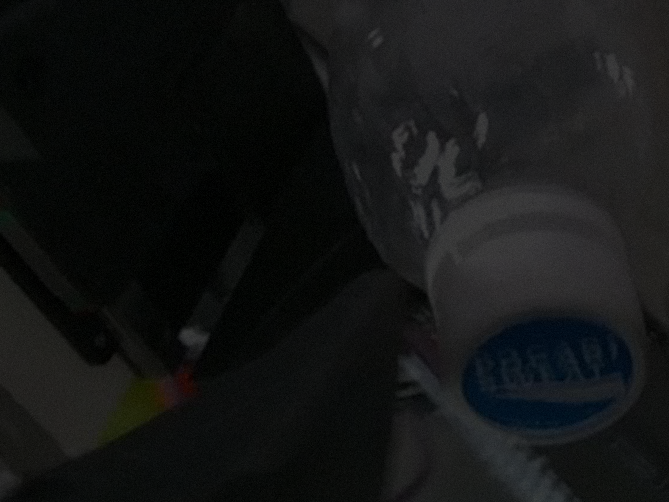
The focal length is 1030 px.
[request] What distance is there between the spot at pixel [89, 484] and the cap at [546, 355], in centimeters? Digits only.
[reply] 7.4
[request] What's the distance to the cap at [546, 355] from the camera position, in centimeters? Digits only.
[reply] 13.9
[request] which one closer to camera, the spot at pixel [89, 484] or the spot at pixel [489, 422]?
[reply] spot at pixel [89, 484]
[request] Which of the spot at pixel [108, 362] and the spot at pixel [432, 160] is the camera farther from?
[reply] spot at pixel [108, 362]
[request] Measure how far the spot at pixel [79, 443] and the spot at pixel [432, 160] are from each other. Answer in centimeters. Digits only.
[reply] 9.4
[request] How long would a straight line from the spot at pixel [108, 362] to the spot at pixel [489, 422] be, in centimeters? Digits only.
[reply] 10.9
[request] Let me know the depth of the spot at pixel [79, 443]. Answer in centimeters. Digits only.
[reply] 21.8
